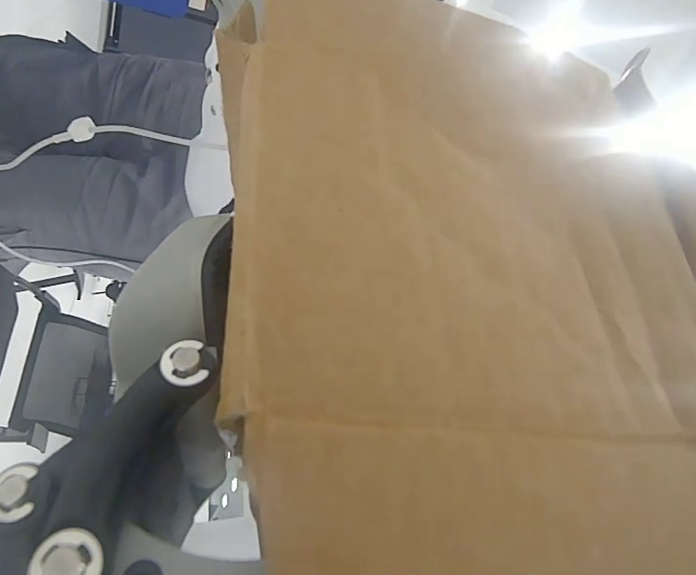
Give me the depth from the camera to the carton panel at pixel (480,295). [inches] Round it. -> ~3 inches.
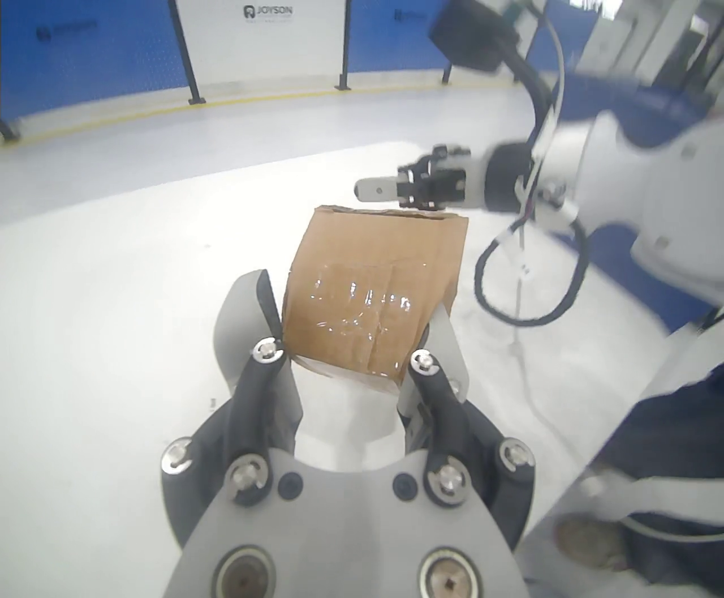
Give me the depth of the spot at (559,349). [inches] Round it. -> ~11 inches.
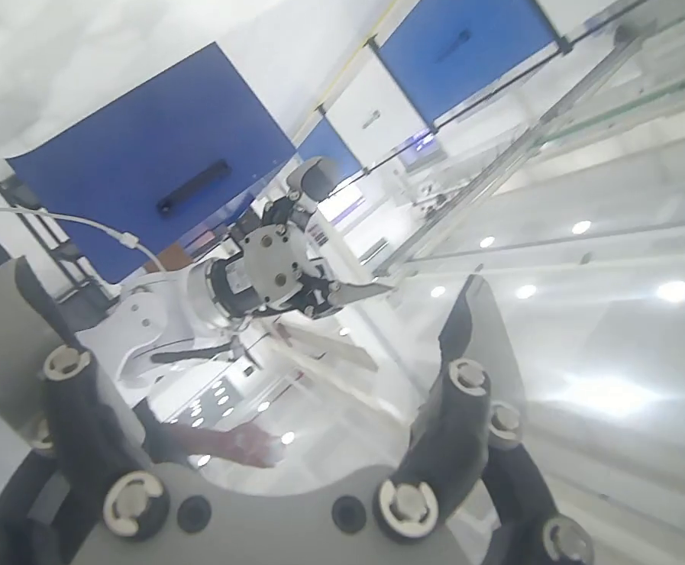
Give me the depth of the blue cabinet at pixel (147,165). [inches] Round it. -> ~20 inches.
